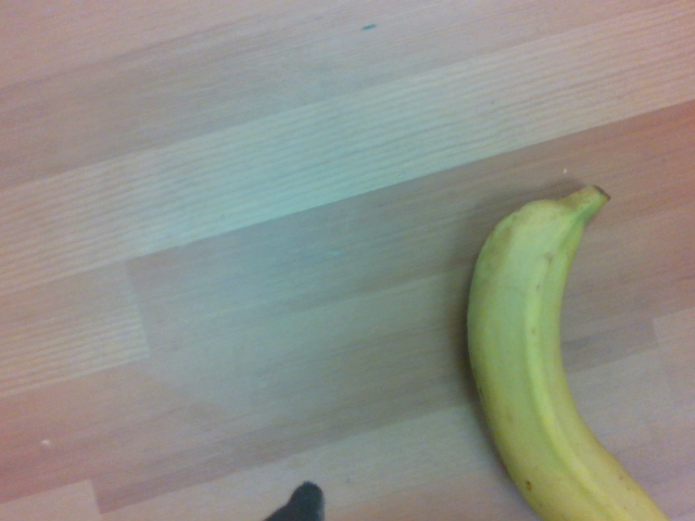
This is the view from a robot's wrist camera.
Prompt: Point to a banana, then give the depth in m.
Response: (539, 375), 0.225 m

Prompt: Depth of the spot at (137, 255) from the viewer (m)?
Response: 0.255 m

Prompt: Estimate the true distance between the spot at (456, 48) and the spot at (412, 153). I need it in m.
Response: 0.045 m

